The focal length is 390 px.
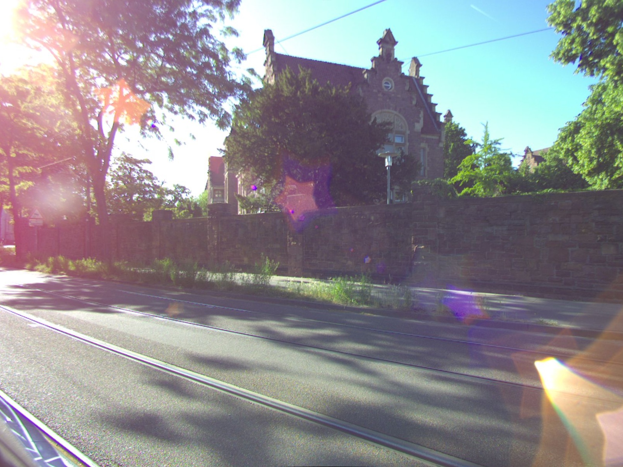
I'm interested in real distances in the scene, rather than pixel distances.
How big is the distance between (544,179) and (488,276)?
229 feet

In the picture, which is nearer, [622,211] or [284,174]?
[622,211]

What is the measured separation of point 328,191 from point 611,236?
44.6 ft

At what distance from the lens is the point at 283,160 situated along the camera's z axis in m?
20.1

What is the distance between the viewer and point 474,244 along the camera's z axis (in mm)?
9518

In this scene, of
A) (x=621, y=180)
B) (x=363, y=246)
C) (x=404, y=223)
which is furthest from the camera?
(x=621, y=180)

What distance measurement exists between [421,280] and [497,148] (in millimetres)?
40419

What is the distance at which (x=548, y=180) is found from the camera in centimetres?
6668

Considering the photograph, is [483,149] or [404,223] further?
[483,149]

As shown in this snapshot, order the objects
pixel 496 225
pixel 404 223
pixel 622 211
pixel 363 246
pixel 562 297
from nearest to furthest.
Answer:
pixel 622 211 < pixel 562 297 < pixel 496 225 < pixel 404 223 < pixel 363 246

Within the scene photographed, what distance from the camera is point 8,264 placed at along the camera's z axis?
81.9 feet

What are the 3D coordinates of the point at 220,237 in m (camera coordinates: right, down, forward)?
(-3.78, 0.16, 16.40)

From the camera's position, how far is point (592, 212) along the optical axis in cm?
790

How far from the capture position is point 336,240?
1235cm

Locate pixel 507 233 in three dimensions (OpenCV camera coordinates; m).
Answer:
(4.67, 0.00, 9.02)

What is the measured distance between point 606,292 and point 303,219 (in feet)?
28.2

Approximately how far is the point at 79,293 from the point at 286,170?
9.80 metres

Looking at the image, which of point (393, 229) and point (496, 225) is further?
point (393, 229)

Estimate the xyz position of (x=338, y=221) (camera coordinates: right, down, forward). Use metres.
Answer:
(0.87, -0.37, 12.32)

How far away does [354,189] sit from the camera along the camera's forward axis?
1817cm

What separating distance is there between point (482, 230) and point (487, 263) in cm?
81

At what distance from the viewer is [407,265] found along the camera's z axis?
10.7 meters

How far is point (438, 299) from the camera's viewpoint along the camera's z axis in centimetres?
847
